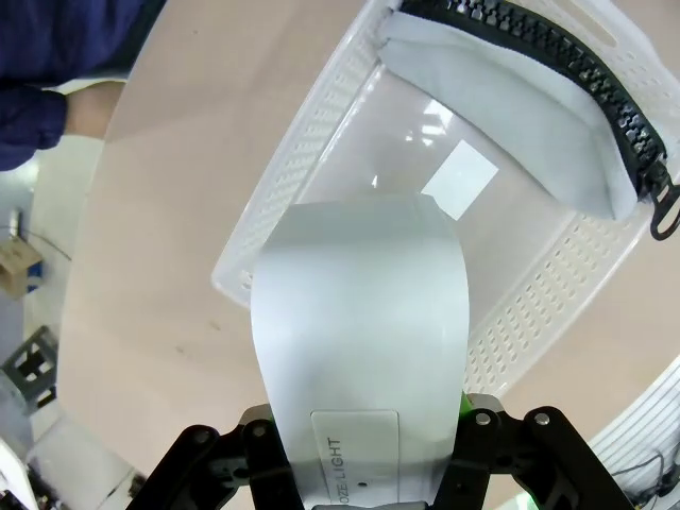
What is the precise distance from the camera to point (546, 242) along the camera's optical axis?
0.273 m

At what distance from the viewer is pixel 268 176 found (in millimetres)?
222

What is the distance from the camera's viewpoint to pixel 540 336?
0.226 metres

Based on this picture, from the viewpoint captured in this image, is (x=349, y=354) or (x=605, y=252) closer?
(x=349, y=354)

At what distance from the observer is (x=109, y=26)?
0.817 feet

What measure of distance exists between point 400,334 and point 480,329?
25.8 centimetres

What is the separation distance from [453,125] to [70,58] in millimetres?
344

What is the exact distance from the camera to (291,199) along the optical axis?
29.8 cm

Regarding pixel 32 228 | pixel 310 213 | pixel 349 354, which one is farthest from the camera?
pixel 32 228

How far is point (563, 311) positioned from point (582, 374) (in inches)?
5.95

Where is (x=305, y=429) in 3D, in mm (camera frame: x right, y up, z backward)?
(-8, -41, -88)

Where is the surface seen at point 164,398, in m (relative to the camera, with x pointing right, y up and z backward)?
(-0.213, -0.168, -0.415)

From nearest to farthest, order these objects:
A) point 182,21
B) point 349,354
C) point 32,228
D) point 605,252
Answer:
point 349,354 < point 605,252 < point 182,21 < point 32,228

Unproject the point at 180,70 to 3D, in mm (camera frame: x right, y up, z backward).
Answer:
(-134, 160, -278)

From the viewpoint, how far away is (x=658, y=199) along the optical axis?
0.567 feet

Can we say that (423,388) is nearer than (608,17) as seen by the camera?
Yes

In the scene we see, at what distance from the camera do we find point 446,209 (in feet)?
0.922

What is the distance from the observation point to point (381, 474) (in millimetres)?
94

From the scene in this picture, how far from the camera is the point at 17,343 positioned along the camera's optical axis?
5.647ft

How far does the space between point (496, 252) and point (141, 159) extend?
31.6 cm

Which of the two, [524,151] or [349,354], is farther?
[524,151]

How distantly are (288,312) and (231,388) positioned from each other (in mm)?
349
